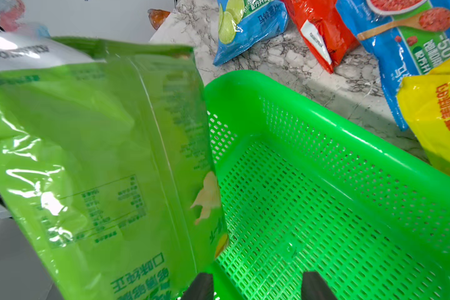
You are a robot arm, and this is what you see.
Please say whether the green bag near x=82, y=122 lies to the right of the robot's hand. no
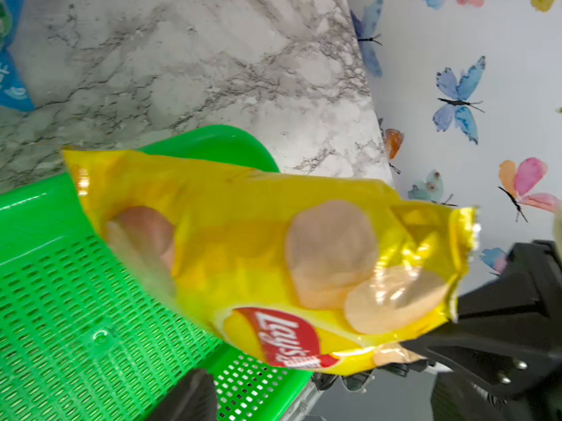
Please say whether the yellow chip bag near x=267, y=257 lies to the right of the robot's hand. no
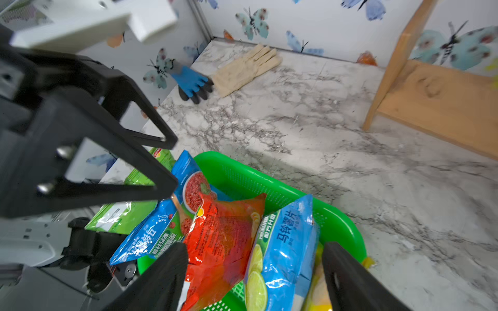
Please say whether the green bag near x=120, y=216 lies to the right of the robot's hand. no
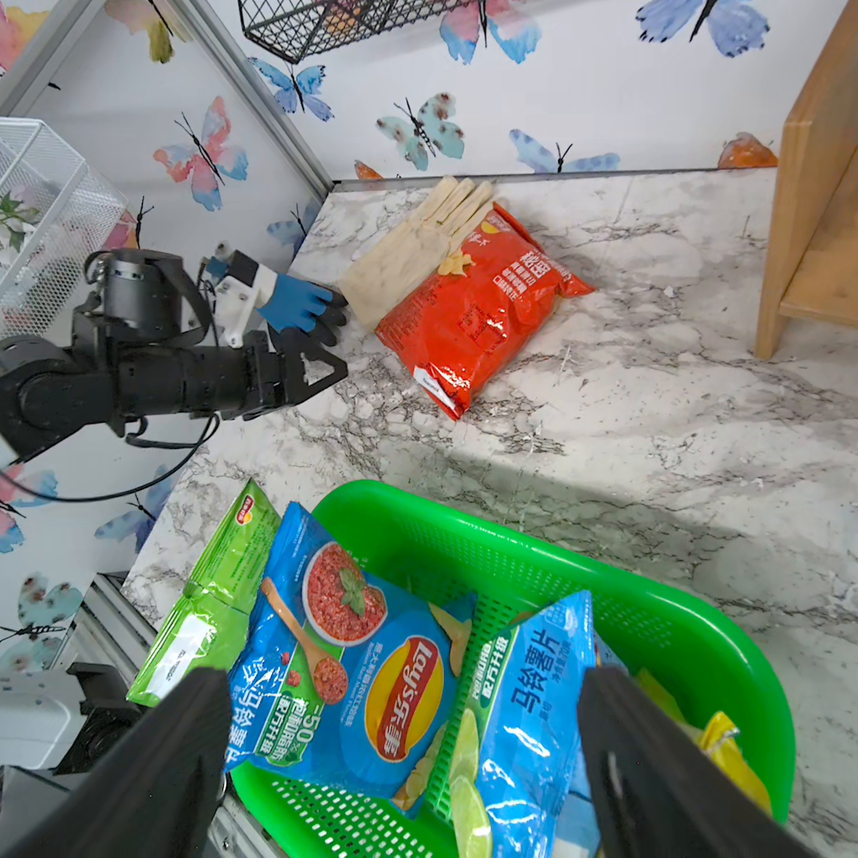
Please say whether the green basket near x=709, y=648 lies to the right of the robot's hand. yes
